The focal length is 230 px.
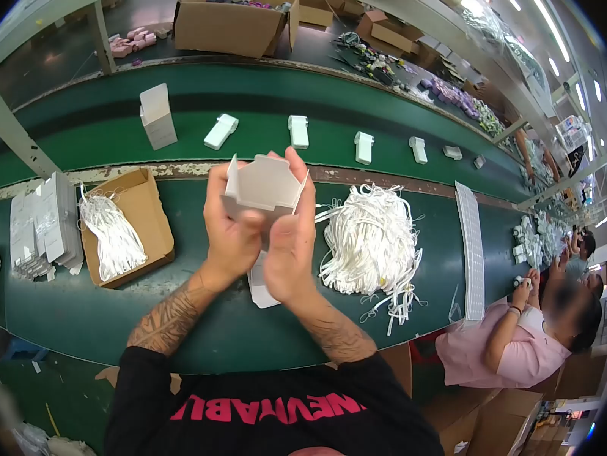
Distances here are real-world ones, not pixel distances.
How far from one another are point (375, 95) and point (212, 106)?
577 millimetres

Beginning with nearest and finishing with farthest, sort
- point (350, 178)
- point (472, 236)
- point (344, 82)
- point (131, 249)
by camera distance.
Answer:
point (131, 249) → point (350, 178) → point (472, 236) → point (344, 82)

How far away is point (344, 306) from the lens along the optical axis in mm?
470

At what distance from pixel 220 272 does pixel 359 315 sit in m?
0.34

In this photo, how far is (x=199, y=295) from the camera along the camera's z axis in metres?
0.25

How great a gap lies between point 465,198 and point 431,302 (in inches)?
16.55

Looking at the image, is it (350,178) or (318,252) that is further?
(350,178)

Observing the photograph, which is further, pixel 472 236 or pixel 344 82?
pixel 344 82

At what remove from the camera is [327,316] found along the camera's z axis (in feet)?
0.93

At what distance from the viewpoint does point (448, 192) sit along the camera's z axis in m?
0.69

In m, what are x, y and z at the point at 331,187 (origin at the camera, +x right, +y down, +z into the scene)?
(0.065, -0.094, 0.537)

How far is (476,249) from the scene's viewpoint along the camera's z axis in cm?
64.1

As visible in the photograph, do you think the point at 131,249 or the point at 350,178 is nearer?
the point at 131,249

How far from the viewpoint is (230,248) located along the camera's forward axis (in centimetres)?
22.3

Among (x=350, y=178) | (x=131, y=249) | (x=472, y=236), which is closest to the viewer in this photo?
(x=131, y=249)

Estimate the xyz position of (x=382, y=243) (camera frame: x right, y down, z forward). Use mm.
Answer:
(160, 31, 458)

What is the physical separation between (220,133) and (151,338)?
0.43m

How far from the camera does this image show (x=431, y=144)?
2.478ft

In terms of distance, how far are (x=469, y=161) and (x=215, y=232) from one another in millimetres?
1115

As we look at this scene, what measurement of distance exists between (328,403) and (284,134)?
565mm

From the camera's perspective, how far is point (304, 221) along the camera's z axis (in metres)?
0.22

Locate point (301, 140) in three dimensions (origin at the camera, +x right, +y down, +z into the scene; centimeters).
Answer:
(-0.3, -21.1, 53.9)

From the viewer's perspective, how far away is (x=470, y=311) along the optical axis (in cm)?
56.0
